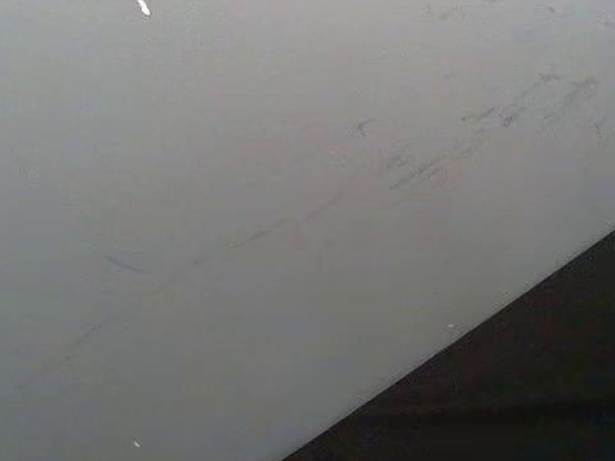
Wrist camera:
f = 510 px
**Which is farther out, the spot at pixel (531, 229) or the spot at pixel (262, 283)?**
The spot at pixel (531, 229) sits farther back.

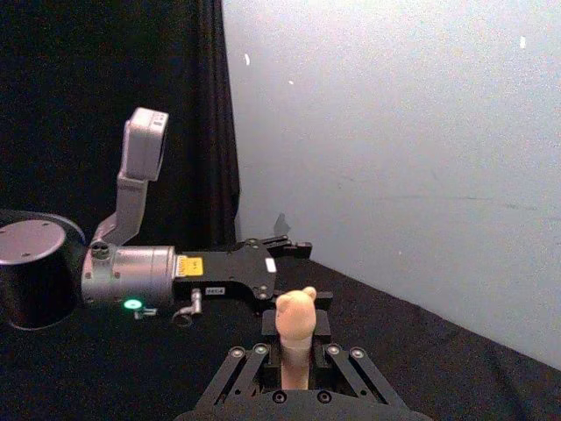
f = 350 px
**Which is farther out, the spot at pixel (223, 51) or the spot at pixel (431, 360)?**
The spot at pixel (223, 51) sits farther back.

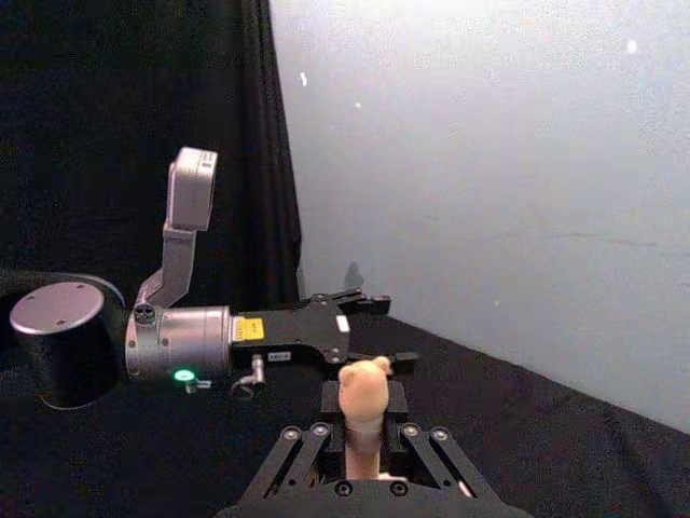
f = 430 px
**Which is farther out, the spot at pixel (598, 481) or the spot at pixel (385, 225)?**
The spot at pixel (385, 225) sits farther back.

